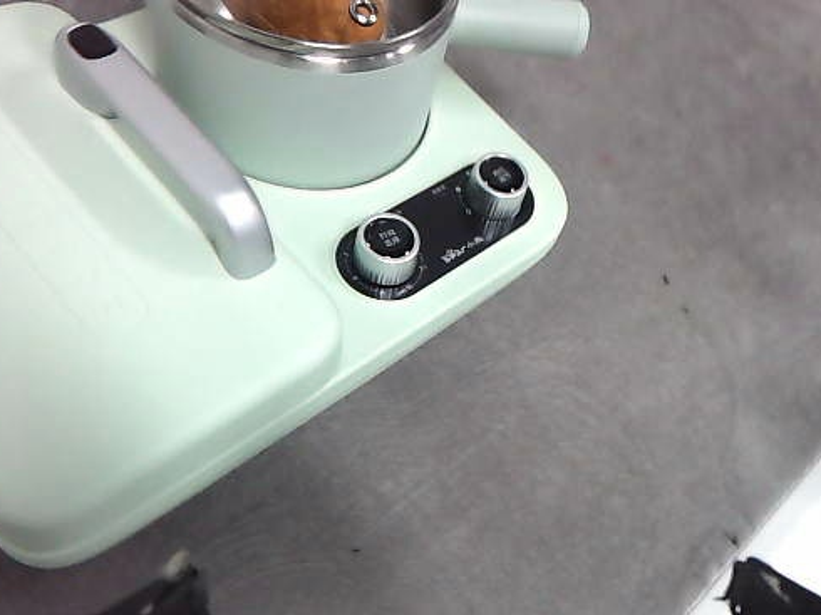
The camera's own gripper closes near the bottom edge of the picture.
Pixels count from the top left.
hand lined up w/ the steamer located at column 297, row 118 to within 50 millimetres? Write 1 for yes and 0 for no. -> 0
What depth does the camera see the steamer located at column 297, row 118 at (millimeters)? Just the number. -> 368
